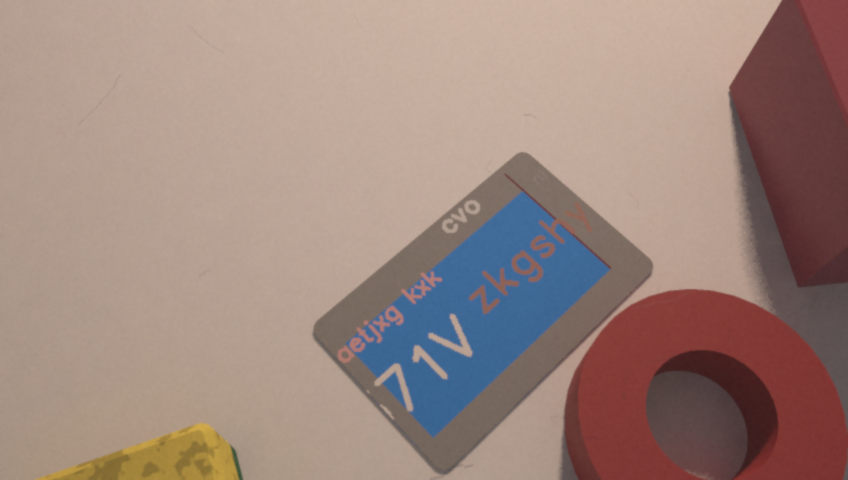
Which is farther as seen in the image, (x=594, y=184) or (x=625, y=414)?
(x=594, y=184)

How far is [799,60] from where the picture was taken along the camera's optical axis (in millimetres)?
211

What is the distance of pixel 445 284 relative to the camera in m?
0.222

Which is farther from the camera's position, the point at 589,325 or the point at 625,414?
the point at 589,325

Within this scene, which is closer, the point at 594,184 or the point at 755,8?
the point at 594,184

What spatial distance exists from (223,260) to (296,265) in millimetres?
21

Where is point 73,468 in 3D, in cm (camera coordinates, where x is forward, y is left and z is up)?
(17.3, 7.8, -5.1)

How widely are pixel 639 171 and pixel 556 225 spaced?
0.109 feet

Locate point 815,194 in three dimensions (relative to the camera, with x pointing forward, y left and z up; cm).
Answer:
(21.0, -10.5, 1.2)

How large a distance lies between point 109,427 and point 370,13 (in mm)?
154

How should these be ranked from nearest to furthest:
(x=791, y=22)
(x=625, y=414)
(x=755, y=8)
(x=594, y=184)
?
1. (x=625, y=414)
2. (x=791, y=22)
3. (x=594, y=184)
4. (x=755, y=8)

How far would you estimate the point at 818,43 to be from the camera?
0.667 feet

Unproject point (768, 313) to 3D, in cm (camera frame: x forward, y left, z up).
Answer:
(20.0, -8.9, -1.9)

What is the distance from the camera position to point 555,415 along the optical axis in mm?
207

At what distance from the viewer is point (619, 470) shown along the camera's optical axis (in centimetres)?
18.3

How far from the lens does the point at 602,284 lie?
0.731 feet

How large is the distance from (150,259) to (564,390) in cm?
12.3

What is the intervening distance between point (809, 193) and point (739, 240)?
0.025 metres

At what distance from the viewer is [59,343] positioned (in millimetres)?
213

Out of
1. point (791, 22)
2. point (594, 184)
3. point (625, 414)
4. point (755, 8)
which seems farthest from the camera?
point (755, 8)

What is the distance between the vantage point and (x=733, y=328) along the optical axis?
19.8 cm

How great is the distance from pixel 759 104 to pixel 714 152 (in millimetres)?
19

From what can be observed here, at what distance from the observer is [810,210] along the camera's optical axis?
21.3 centimetres
